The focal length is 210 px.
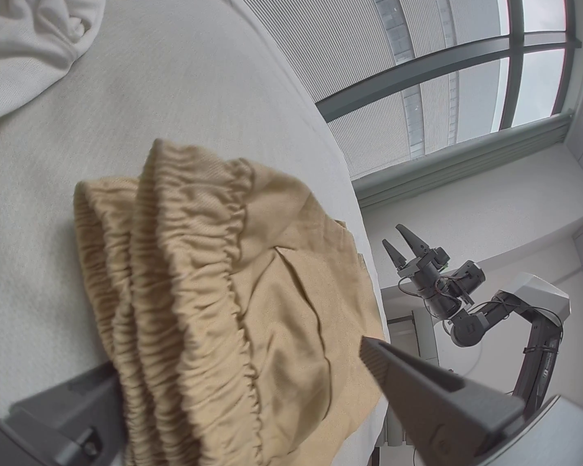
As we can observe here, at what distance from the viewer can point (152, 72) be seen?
96 millimetres

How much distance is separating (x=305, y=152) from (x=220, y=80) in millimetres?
216

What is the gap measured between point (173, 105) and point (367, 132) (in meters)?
1.550

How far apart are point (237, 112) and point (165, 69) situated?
0.081 m

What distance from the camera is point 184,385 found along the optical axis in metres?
0.037

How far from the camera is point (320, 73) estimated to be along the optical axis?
1073 millimetres

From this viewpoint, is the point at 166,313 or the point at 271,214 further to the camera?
the point at 271,214

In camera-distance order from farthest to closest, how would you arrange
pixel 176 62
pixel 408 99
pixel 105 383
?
pixel 408 99 > pixel 176 62 > pixel 105 383

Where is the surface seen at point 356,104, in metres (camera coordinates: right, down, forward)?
(0.411, -0.779, 1.160)

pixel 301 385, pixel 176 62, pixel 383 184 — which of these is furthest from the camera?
pixel 383 184

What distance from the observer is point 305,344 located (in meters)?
0.087

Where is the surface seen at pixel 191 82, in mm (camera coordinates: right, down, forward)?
(-73, -117, 130)

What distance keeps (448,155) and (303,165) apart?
1734 mm

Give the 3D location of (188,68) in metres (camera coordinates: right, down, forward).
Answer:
(-0.079, -0.134, 0.130)

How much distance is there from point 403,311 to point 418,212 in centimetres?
103.0

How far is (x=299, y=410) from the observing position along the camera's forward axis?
0.075 meters

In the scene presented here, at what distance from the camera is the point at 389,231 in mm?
1884

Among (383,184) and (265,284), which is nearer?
(265,284)

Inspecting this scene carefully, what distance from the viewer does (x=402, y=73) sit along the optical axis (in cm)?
102.9

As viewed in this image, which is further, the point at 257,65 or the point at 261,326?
the point at 257,65

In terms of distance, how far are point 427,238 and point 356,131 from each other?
1.098 m

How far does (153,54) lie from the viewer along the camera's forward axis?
0.099 meters

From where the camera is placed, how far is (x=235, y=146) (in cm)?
16.3
